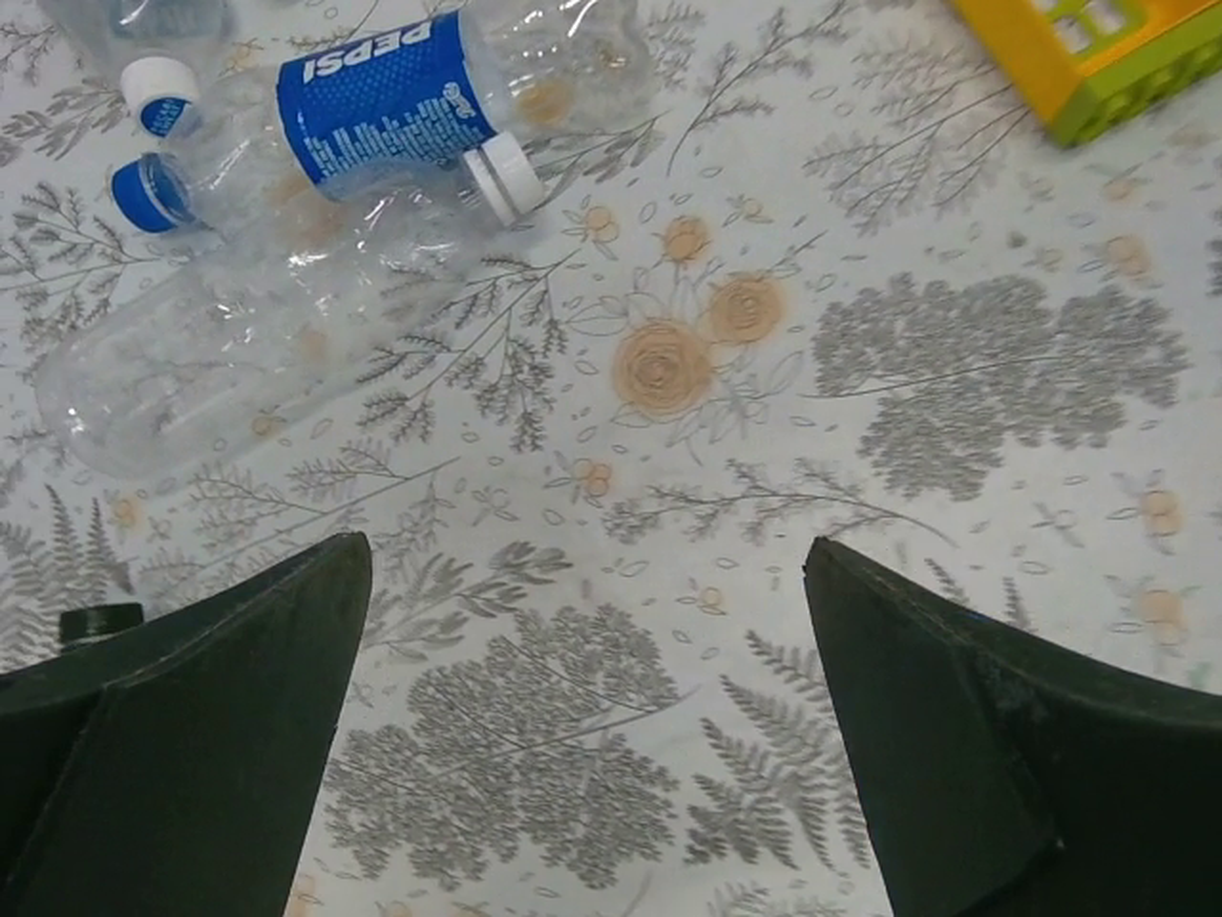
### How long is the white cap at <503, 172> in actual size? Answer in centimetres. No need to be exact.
approx. 3 cm

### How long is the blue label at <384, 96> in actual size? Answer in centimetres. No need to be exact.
approx. 8 cm

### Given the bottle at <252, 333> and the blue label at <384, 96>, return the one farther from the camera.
the bottle

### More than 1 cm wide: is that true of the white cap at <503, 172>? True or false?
true

